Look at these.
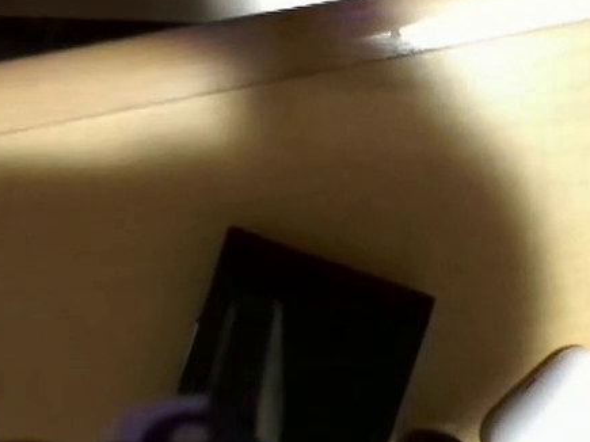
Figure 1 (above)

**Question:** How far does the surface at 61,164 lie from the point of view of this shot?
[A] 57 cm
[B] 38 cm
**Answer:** [B] 38 cm

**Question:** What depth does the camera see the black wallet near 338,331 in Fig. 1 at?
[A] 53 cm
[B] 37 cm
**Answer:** [B] 37 cm

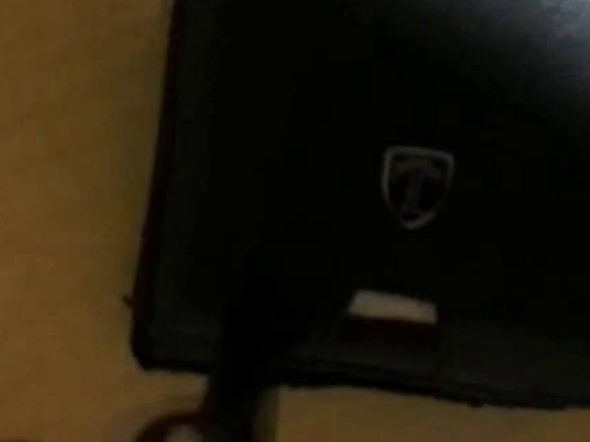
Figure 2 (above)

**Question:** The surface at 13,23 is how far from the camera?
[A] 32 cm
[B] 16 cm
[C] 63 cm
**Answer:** [B] 16 cm

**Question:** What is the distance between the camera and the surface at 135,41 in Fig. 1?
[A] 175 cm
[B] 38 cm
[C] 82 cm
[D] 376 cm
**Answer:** [B] 38 cm

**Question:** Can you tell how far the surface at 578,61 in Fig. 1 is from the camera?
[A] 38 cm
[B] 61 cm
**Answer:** [A] 38 cm

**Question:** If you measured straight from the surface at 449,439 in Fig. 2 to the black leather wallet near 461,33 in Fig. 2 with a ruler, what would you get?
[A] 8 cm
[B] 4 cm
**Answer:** [A] 8 cm

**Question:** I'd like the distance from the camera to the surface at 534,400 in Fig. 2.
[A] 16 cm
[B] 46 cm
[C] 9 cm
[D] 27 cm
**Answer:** [A] 16 cm

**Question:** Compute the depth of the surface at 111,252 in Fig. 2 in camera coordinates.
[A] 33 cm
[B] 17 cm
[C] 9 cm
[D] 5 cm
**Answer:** [B] 17 cm

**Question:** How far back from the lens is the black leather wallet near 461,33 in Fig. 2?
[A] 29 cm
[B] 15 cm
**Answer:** [B] 15 cm

